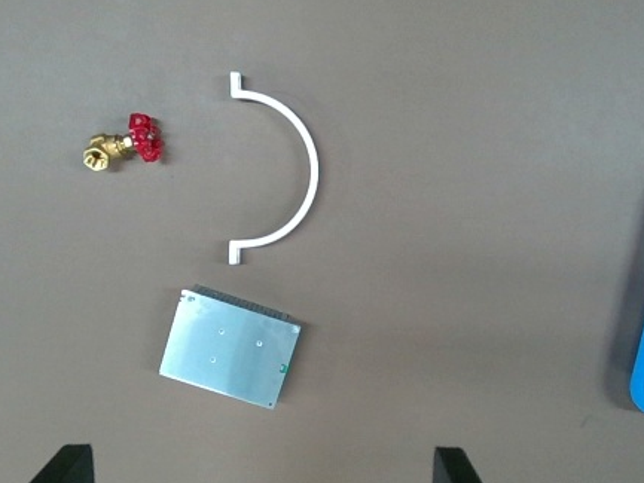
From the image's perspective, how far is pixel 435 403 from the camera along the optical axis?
0.653 meters

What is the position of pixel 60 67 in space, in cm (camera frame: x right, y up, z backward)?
(-27.8, 18.5, -60.4)

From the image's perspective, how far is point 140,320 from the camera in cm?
63.8

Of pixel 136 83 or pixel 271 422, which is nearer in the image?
pixel 136 83

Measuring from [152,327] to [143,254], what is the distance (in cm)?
8.3

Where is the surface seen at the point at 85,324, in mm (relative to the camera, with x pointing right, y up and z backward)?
(-267, -94, -637)

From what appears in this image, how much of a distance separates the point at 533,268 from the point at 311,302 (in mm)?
245

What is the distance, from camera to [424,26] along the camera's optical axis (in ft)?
1.983

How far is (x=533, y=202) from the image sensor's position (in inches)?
24.73

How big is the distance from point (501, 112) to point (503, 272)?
0.563 ft

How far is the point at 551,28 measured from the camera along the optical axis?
0.607 m

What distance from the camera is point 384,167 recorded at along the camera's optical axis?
62.1cm

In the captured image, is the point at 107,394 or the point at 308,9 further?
the point at 107,394

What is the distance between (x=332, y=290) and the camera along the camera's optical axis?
636 mm

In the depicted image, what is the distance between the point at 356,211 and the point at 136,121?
0.806 feet

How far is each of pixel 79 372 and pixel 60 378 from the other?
0.024 meters

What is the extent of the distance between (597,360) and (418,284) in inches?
8.67

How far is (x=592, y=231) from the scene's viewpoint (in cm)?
63.3

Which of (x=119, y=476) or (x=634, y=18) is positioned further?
(x=119, y=476)

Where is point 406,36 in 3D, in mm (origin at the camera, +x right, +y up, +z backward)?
(87, 212, -605)

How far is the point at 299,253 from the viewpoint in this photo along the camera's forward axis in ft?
2.070
